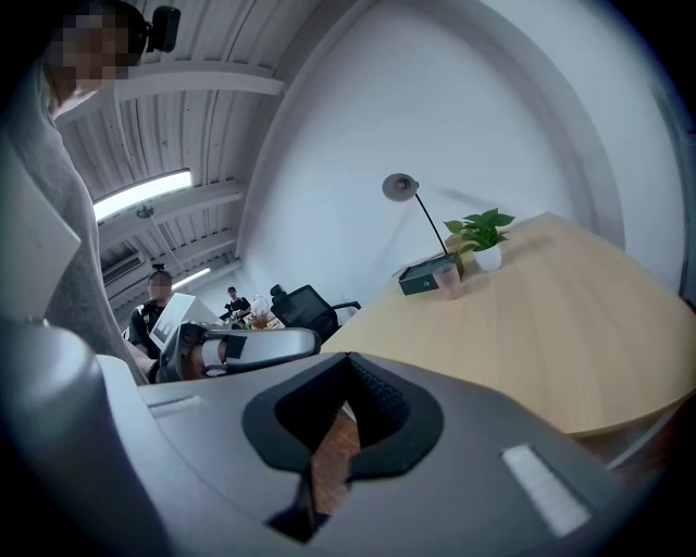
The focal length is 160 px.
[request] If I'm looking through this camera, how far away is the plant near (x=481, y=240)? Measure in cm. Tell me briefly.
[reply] Looks like 44.5 cm.
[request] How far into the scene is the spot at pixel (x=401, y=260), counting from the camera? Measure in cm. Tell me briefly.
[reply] It's 119.5 cm away.
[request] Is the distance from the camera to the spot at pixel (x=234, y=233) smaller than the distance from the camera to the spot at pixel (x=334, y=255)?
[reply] nope
